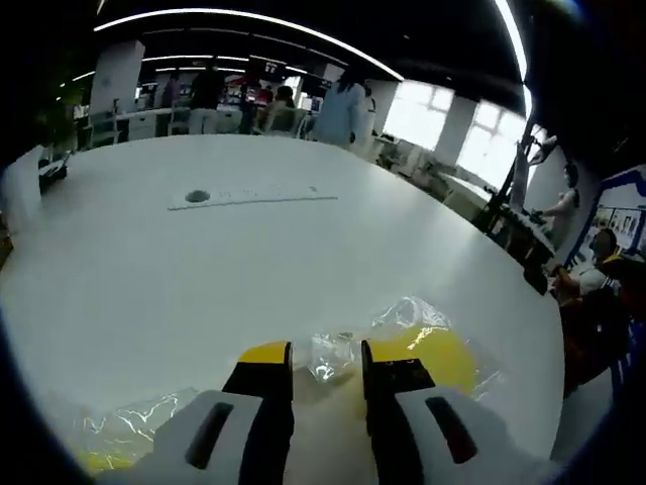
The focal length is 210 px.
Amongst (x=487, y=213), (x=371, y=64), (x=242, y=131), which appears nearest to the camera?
(x=487, y=213)

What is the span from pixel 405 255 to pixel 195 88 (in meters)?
2.740

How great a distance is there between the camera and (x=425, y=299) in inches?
8.89

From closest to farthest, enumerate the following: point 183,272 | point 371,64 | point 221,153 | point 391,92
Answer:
point 183,272
point 221,153
point 371,64
point 391,92

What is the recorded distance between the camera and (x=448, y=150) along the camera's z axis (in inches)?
153.05

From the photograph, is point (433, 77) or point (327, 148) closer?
point (327, 148)

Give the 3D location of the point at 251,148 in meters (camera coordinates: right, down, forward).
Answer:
(-0.231, -0.290, 0.583)

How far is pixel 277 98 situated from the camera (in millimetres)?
2061

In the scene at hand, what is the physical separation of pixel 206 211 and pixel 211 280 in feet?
0.415

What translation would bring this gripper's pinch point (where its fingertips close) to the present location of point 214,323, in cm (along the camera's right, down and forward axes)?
(-8.3, 1.1, 1.4)

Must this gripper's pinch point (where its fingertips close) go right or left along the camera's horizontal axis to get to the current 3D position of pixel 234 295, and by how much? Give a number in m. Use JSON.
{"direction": "left", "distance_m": 0.076}

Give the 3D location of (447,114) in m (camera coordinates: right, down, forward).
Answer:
(2.751, -2.914, 3.667)

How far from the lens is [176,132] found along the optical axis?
1.919 meters

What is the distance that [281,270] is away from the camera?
0.207m

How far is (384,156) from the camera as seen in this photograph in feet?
13.989

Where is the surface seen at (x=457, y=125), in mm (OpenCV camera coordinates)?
(2902, -2590, 3576)

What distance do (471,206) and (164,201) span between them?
259.0 cm

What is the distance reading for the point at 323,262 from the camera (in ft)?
0.773

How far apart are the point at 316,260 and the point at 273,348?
0.146m

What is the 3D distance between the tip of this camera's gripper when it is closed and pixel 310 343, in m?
0.039

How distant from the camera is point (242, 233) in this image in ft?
0.778

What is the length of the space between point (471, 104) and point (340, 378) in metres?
5.400

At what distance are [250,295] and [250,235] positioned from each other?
8.9 centimetres

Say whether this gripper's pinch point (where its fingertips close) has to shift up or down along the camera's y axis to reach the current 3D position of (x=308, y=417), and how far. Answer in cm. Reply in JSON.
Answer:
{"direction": "down", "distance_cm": 6.1}

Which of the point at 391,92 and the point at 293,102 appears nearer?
the point at 293,102

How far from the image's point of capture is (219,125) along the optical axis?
2.143 metres

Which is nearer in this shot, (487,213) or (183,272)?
(183,272)
